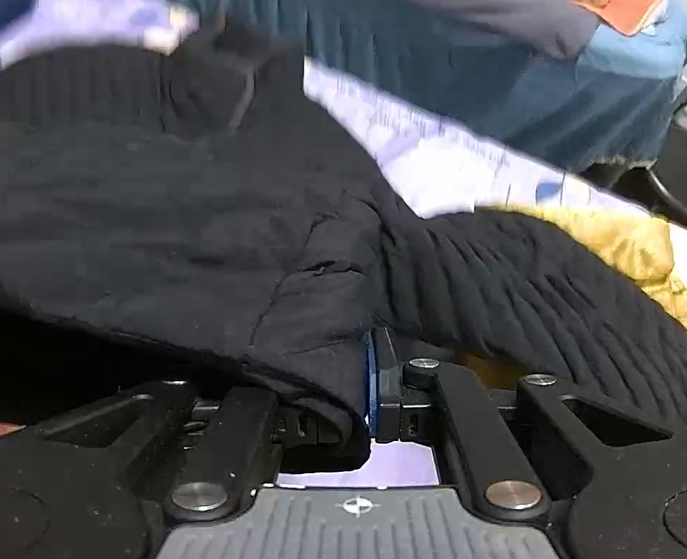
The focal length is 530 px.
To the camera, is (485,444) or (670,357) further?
(670,357)

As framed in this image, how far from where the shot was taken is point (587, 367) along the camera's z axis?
1.211 ft

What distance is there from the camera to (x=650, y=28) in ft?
2.559

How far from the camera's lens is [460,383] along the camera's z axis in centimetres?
9.2

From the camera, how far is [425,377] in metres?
0.100

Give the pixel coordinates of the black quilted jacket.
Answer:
[89,192]

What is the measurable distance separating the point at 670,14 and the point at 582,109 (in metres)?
0.341

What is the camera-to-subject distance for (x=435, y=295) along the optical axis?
411mm

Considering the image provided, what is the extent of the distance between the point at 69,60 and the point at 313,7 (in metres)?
0.661

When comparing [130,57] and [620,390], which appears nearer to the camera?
[620,390]

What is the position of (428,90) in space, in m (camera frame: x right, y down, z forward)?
(0.170, -0.373, 1.008)

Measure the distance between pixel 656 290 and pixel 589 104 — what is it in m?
0.542

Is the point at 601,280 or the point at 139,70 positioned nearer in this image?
the point at 601,280

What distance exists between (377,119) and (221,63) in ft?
0.646

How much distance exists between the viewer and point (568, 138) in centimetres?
94.7

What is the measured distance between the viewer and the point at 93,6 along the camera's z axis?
2.125ft

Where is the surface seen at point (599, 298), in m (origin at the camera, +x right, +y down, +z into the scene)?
(0.215, 0.021, 0.416)

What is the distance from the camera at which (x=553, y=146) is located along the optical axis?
0.974 metres
